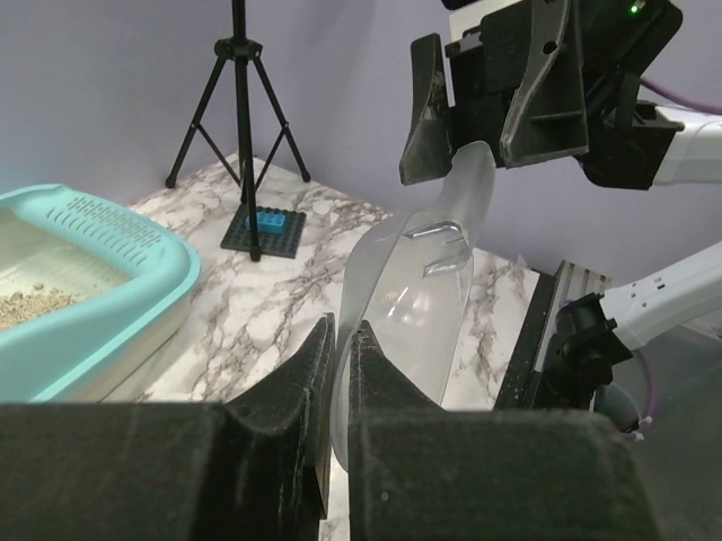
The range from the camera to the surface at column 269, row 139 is 101 cm.
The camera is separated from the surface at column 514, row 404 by 60 cm.
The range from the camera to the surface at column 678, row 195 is 69 cm.
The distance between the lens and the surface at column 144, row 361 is 56 cm.
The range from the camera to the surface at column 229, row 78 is 90 cm.
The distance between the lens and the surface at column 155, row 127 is 79 cm.
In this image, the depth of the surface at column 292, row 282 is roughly 71 cm.
